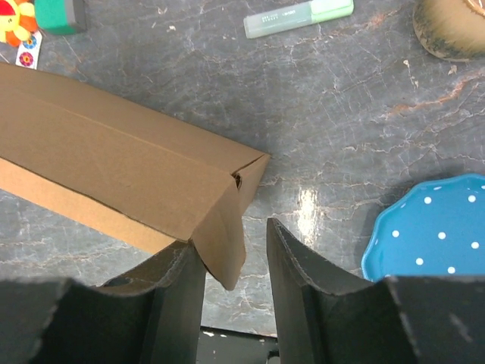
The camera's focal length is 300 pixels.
Input: If this image were displayed mirrored, would the flower toy show up on the right or left half?
Output: right
Input: Which way should the gripper move sideways to bump into the flower toy, right or left, from the camera's view?
Output: left
